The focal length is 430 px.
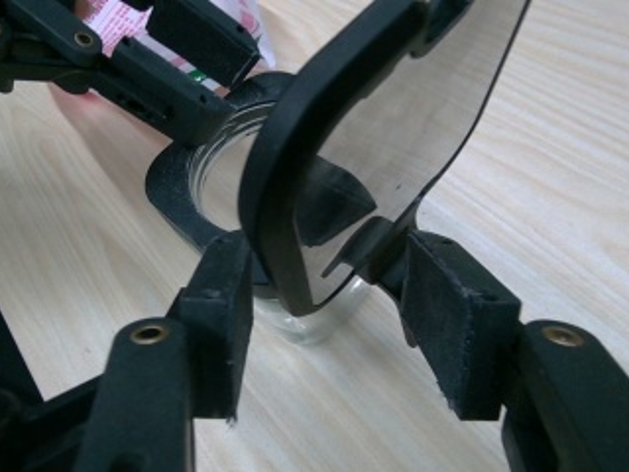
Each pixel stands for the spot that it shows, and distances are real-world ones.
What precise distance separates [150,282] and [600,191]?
0.763ft

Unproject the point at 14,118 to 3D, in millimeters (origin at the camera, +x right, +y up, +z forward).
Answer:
(-220, 86, 300)

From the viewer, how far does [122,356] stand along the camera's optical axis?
6.3 centimetres

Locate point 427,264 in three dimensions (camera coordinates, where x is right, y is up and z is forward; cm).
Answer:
(2.4, -0.6, 9.1)

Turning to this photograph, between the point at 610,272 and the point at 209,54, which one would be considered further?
the point at 610,272

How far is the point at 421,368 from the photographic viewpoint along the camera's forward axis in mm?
187

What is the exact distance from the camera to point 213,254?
9.0 centimetres

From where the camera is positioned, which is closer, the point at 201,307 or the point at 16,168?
the point at 201,307

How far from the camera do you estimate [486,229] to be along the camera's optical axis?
0.214 metres

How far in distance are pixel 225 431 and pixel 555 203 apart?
19.0cm

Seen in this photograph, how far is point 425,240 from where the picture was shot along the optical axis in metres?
0.096

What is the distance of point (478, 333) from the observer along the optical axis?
7.4 centimetres

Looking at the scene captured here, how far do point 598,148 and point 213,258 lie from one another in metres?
0.223

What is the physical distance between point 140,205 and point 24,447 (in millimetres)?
205

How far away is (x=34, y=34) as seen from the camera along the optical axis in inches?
4.76

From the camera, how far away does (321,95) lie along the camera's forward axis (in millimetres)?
71

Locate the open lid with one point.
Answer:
(388, 126)

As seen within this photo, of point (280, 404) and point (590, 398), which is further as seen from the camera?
point (280, 404)
